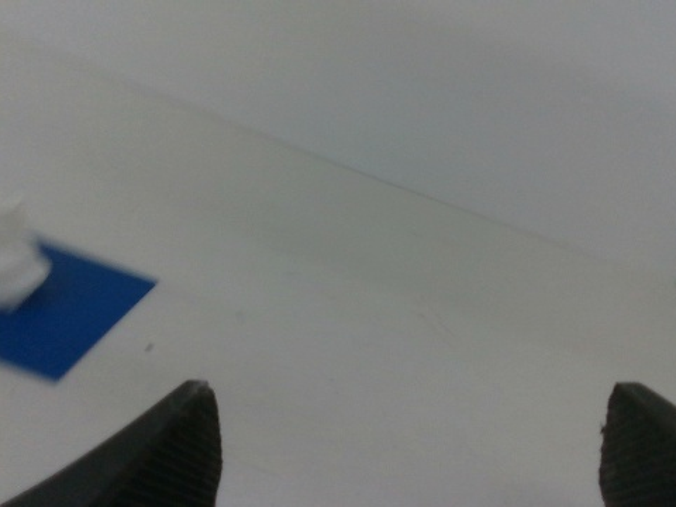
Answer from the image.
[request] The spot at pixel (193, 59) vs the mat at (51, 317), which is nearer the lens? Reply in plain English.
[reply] Between the spot at pixel (193, 59) and the mat at (51, 317), the lens is nearest to the mat at (51, 317).
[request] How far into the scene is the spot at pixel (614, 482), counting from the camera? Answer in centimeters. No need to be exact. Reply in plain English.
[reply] Relative to the camera, the spot at pixel (614, 482) sits at a depth of 11 centimeters.
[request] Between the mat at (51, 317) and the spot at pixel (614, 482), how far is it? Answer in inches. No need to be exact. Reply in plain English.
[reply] The estimated distance from the mat at (51, 317) to the spot at pixel (614, 482) is 12 inches.
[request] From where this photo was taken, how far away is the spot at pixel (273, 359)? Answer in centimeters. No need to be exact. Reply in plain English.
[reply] The spot at pixel (273, 359) has a depth from the camera of 36 centimeters.
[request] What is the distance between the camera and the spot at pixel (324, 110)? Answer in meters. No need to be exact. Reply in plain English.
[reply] Looking through the camera, the spot at pixel (324, 110) is about 0.64 meters away.
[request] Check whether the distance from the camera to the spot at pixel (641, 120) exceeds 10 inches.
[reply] yes
